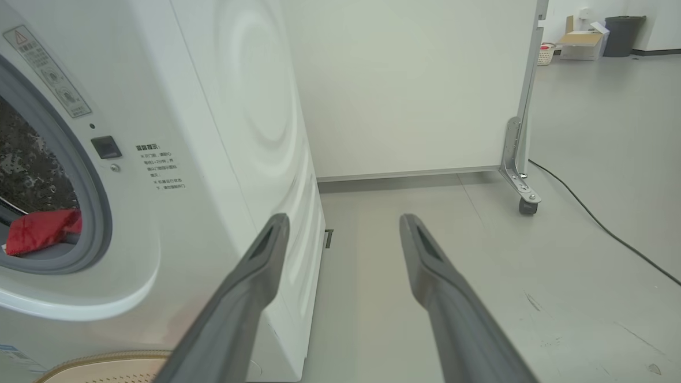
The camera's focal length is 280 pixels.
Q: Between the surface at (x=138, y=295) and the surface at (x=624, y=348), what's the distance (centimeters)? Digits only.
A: 83.5
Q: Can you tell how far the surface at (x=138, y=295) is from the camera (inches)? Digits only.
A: 14.5
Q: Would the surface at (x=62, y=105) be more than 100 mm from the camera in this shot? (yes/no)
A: yes
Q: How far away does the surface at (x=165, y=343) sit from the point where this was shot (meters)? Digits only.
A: 0.423
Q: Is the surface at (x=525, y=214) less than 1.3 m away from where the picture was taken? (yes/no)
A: yes
